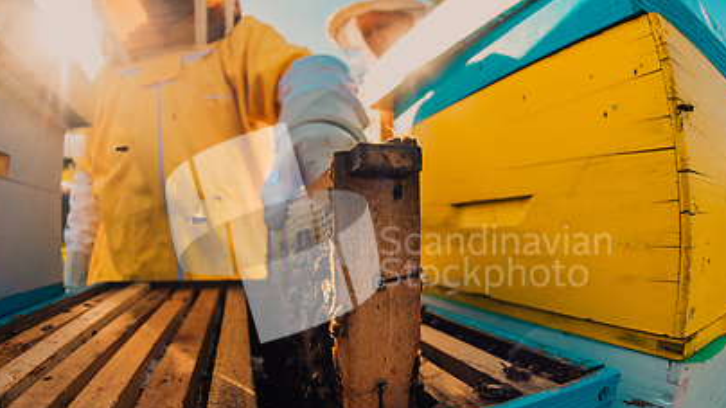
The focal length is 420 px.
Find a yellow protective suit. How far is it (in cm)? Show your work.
Pixel: (171, 137)
Edge pixels: (88, 283), (254, 20)
Size in the image = √((254 − 88)² + (283 − 20)²) = 311 px
True size ≈ 71.0 cm
Depth = focal length × true size / size in the image = 420 × 71.0 / 311 = 95.9 cm
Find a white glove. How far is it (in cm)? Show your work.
Pixel: (311, 128)
Edge pixels: (272, 229), (338, 60)
Size in the image = √((338 − 272)² + (229 − 60)²) = 181 px
True size ≈ 30.7 cm
Depth = focal length × true size / size in the image = 420 × 30.7 / 181 = 71.2 cm
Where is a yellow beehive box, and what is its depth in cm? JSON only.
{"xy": [604, 195], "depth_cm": 51.3}
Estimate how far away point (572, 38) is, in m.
0.532
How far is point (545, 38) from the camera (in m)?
0.560
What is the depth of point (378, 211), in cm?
38.4
